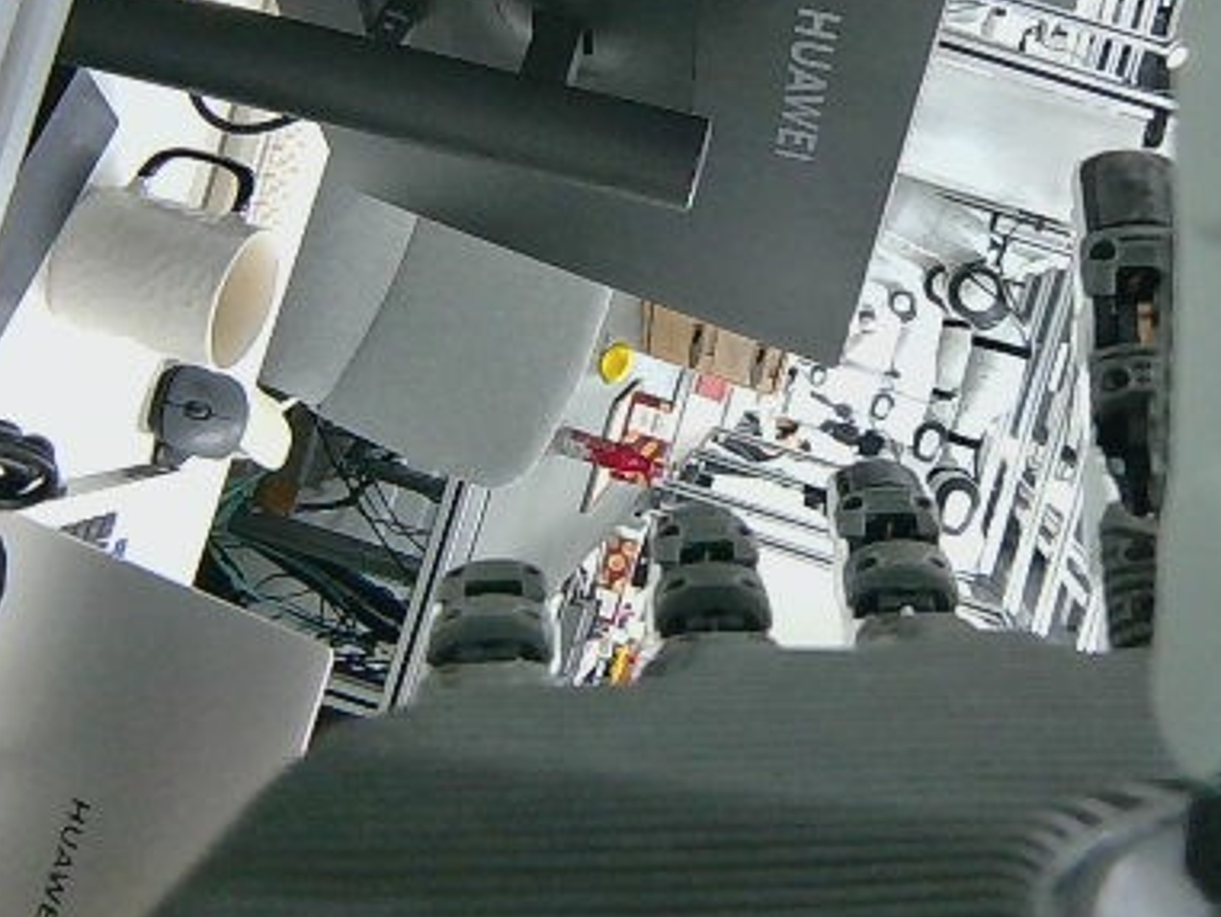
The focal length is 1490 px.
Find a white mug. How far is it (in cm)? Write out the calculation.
Pixel: (177, 277)
Edge pixels: (75, 213), (277, 285)
Apparent size = sqrt((277 - 75)^2 + (285 - 213)^2) = 214 px
True size ≈ 11.7 cm
Depth = focal length * true size / apparent size = 1490 * 11.7 / 214 = 81.5 cm
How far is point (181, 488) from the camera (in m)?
1.037
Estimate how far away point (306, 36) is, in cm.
60.8
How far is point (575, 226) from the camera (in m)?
0.801
